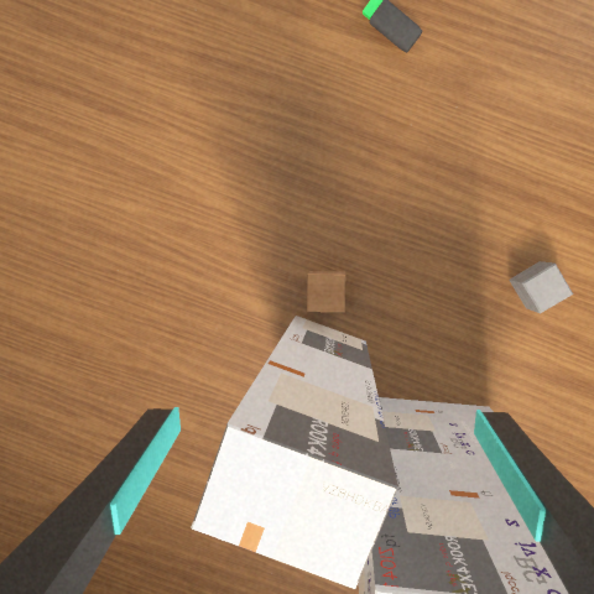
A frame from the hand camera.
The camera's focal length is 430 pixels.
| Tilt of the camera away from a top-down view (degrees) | 10 |
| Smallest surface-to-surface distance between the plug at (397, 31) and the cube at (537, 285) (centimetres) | 20.6 |
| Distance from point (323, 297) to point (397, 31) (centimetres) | 22.1 |
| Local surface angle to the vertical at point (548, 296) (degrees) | 90 |
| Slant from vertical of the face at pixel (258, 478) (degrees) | 90 |
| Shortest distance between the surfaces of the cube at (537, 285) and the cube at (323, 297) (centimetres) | 14.1 |
